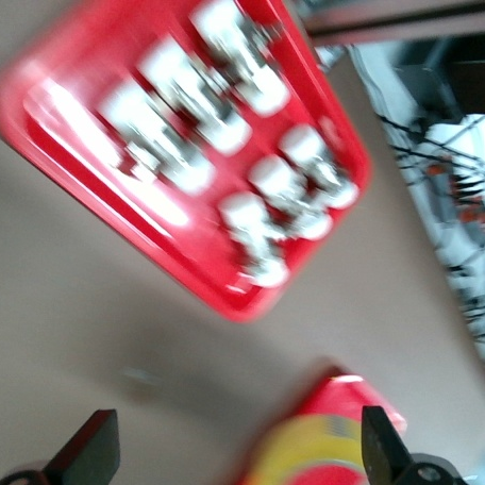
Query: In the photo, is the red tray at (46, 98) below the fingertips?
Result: No.
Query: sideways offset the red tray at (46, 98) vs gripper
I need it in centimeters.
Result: 16.9 cm left.
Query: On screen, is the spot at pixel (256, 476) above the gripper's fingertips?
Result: No.
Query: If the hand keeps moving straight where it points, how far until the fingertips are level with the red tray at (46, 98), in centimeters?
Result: 18.2 cm.
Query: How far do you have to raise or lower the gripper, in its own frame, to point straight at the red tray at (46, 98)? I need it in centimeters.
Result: 17.7 cm up.
